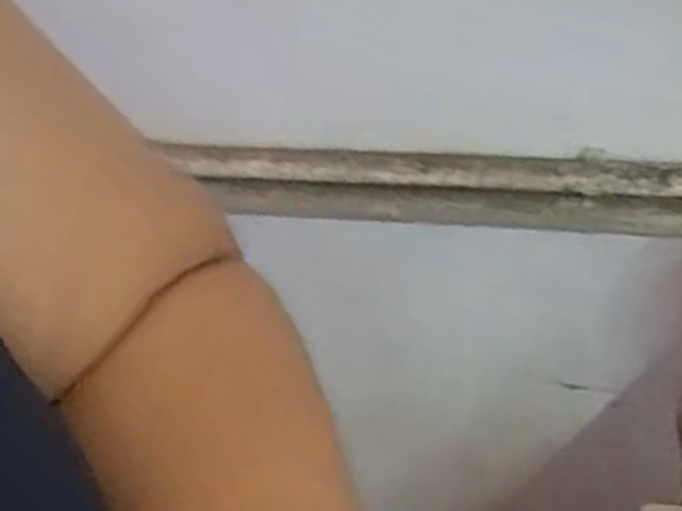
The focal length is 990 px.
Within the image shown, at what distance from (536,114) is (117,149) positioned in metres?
0.428

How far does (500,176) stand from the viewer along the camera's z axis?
0.669 meters

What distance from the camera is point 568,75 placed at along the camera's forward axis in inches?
26.26

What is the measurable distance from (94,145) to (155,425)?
0.085 metres

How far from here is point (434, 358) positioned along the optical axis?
0.911 meters

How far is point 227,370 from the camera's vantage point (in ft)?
1.064

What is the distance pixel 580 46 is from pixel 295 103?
0.211m

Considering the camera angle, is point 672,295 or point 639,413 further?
point 639,413

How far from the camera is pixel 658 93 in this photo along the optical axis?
0.663 m

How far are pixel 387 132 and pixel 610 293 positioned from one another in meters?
0.202

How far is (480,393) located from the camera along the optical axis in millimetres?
922

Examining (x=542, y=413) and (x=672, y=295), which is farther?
(x=542, y=413)

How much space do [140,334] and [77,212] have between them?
4.1 centimetres

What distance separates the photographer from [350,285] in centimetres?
88.0

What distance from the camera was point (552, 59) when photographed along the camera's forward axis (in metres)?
0.656

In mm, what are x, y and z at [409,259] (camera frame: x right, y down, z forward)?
(59, 4, 813)

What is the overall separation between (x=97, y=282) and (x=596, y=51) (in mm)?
420

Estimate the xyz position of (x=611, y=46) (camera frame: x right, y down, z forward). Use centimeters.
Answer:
(17.4, -13.3, 63.0)

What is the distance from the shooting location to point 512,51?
662 mm

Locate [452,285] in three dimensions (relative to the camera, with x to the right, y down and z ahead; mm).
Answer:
(95, 25, 820)
